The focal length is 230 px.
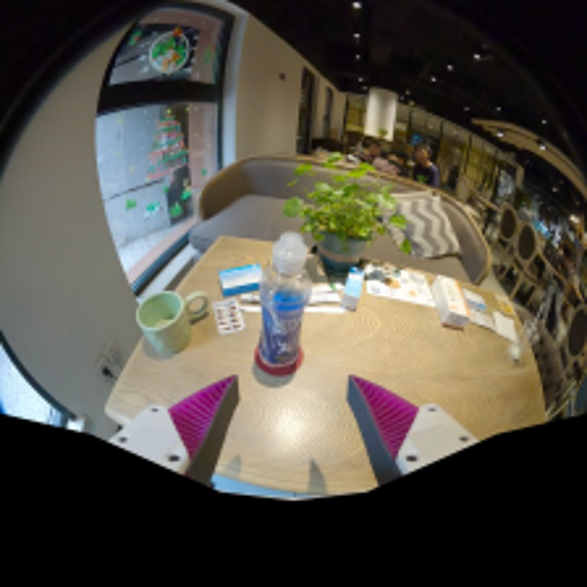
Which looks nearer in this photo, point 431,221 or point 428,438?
point 428,438

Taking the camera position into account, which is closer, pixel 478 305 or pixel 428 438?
pixel 428 438

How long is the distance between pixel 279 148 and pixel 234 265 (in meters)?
2.570

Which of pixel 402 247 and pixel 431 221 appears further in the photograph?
pixel 431 221

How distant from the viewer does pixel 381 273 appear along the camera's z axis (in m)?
0.641

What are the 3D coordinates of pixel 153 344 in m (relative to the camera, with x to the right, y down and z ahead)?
(-0.271, 0.100, 0.369)

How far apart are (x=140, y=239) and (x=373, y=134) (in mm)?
5128

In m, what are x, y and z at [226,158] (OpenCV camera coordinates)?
(-0.563, -1.103, 1.596)

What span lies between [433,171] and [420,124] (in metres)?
4.002

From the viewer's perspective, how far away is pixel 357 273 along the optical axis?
0.562m

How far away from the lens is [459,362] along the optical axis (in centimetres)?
41.6

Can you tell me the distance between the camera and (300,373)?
393 millimetres

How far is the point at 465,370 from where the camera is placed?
0.399 m

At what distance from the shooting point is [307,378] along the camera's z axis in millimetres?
385

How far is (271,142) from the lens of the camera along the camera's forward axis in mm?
2196

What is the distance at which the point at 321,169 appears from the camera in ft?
4.478

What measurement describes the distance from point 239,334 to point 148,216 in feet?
3.402

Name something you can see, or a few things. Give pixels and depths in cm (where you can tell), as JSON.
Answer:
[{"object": "green mug", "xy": [163, 321]}, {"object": "round wooden table", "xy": [446, 368], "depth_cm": 40.6}, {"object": "window", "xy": [158, 145]}, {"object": "grey sofa", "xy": [263, 189], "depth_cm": 149.9}, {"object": "clear water bottle", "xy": [284, 302]}, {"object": "potted green plant", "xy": [341, 210], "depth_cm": 49.3}]
